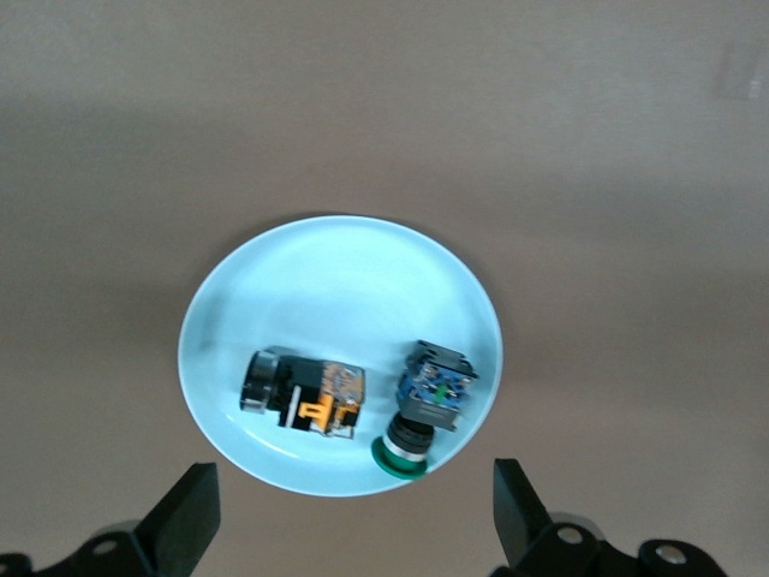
gap between jaw tips and the component at (316,396) in cm? Just the number.
Answer: 9.4
How far across, left or right, is the pale blue round plate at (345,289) from the jaws in cm? Just the number. Count right as positive.
Answer: -1.5
What vertical correction in the tool frame aligns the tool tip with the pale blue round plate in cm? Just the number. Count down as positive.
Answer: -5.5
fingertips to the pale blue round plate, forward component along the tool axis only in cm? Just the number.
Answer: 11.1
